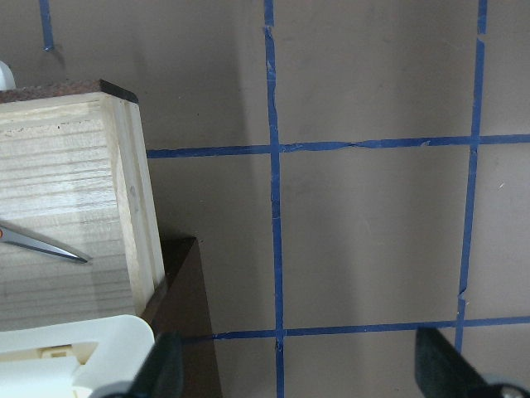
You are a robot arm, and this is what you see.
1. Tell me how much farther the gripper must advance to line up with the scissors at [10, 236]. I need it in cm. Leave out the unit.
18.2
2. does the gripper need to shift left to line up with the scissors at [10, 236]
Yes
